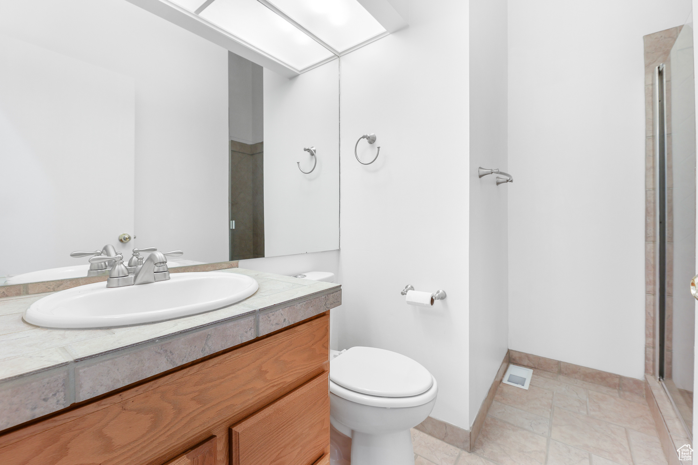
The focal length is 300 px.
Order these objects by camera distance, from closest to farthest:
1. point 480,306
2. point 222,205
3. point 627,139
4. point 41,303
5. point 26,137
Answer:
point 41,303 → point 26,137 → point 222,205 → point 480,306 → point 627,139

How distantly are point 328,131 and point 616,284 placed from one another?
1999 mm

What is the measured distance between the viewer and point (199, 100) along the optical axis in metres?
1.19

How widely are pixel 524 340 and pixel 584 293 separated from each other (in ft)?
1.66

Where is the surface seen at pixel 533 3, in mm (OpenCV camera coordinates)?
(1272, -1579, 2059)

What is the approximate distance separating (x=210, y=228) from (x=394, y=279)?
0.94m

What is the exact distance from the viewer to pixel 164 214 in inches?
42.3

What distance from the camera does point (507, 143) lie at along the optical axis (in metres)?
2.14

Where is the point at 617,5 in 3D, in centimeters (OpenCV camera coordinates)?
(163, -137, 181)

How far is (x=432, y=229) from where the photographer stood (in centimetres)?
146

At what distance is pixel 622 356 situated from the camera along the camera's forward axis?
1.81 metres

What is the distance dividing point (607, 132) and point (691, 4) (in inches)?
27.1

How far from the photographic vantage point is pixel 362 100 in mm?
1727

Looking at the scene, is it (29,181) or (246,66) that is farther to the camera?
(246,66)

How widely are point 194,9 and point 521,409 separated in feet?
8.23

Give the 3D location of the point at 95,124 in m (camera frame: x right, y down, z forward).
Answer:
(-0.79, -0.33, 0.92)

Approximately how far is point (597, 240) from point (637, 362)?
2.45 ft

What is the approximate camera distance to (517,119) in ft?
6.93

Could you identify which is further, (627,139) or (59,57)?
(627,139)

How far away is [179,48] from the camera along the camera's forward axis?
45.0 inches

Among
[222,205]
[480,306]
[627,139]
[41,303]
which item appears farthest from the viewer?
[627,139]

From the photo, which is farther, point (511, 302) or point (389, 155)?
point (511, 302)

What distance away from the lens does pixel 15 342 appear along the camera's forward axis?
48cm
